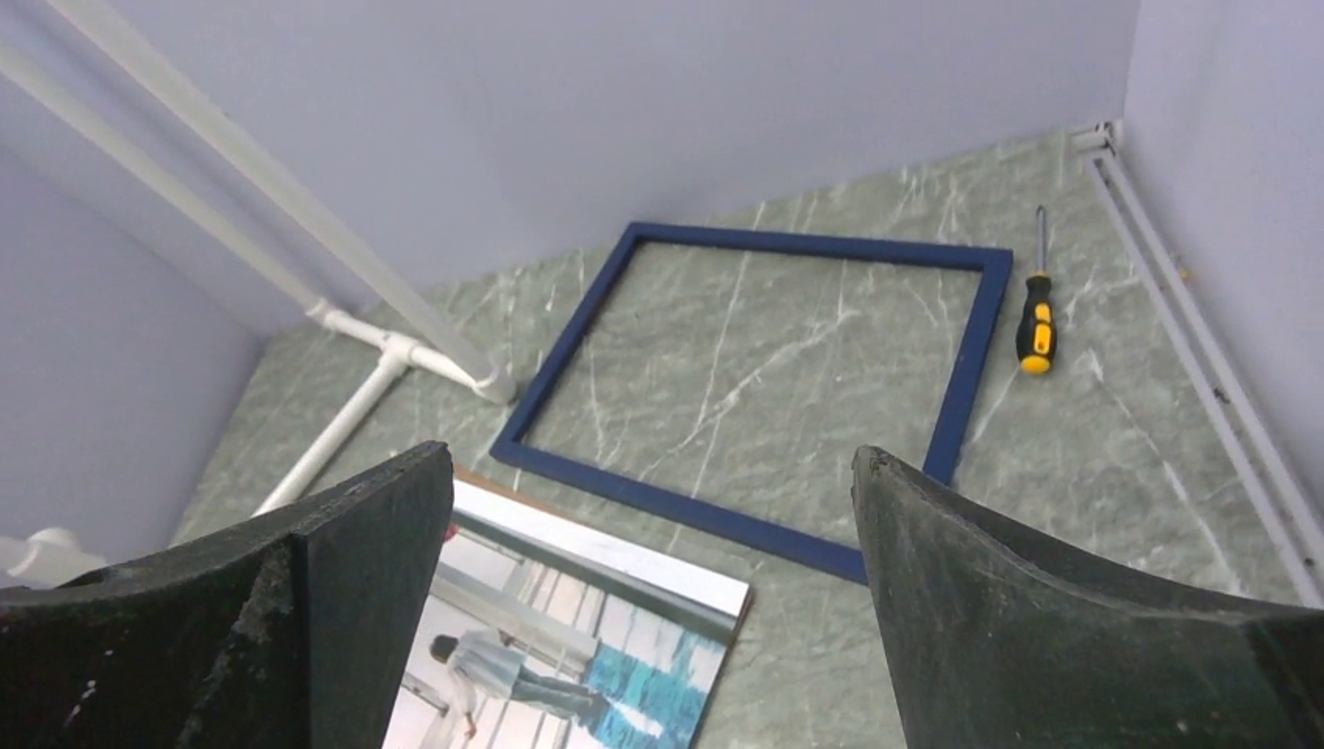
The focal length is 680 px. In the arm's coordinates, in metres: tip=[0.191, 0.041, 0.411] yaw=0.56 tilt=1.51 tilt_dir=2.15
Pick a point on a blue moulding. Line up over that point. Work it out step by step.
Blue moulding: at (825, 554)
Spot straight below the gripper: (886, 735)
Error right in the picture ≈ -0.023 m
Error up in the picture ≈ 0.125 m
Picture right, in the arm's axes = (cos(yaw), sin(yaw)) = (cos(0.56), sin(0.56)) = (0.847, 0.531)
Picture up, in the arm's axes = (-sin(yaw), cos(yaw)) = (-0.531, 0.847)
Move = error right × picture right + error up × picture up = -0.023 × (0.847, 0.531) + 0.125 × (-0.531, 0.847) = (-0.086, 0.094) m
Goal = tip + move = (0.191, 0.041) + (-0.086, 0.094) = (0.105, 0.135) m
Distance to move = √((-0.086)² + 0.094²) = 0.127 m
Lined up before moving (within 0.02 m)? 0.127 ≥ 0.02, so no
